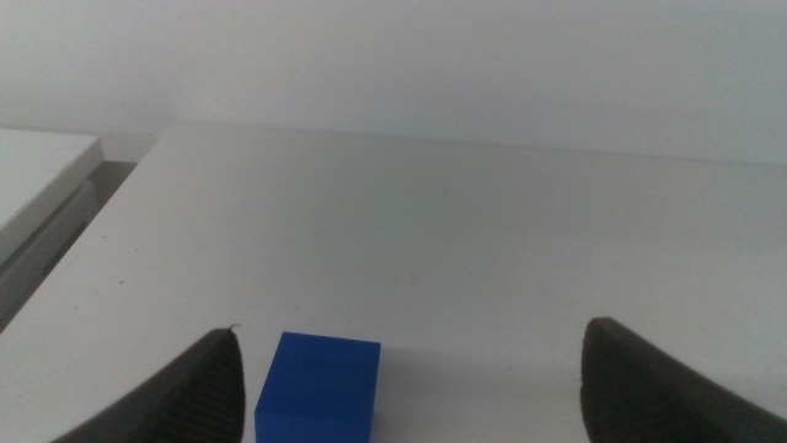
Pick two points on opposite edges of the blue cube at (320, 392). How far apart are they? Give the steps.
Physical span: about 5.1 cm
Endpoints: (264, 386), (374, 398)
Span in pixels = sqrt((374 - 264)^2 + (398 - 386)^2) = 111 px
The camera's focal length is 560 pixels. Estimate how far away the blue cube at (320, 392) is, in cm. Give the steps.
Distance from the camera = focal length * physical span / span in pixels = 560 * 5.1 / 111 = 25.7 cm
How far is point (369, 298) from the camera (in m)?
0.389
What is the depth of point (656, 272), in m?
0.442
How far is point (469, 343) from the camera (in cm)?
35.9
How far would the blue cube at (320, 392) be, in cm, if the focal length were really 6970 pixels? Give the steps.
Distance from the camera = focal length * physical span / span in pixels = 6970 * 5.1 / 111 = 320.2 cm
